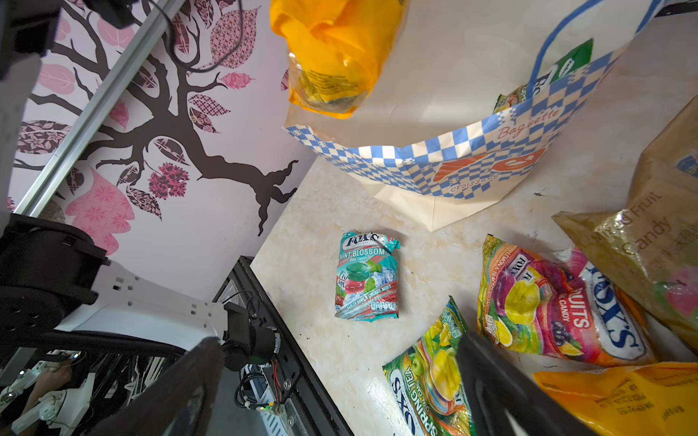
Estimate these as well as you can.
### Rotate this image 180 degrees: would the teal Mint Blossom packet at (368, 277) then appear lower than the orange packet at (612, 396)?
Yes.

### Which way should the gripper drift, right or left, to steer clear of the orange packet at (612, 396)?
Left.

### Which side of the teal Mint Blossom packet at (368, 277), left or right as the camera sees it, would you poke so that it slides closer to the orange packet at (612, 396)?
Left.

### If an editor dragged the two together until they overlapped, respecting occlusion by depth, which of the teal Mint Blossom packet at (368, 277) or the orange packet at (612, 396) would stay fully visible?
The orange packet.

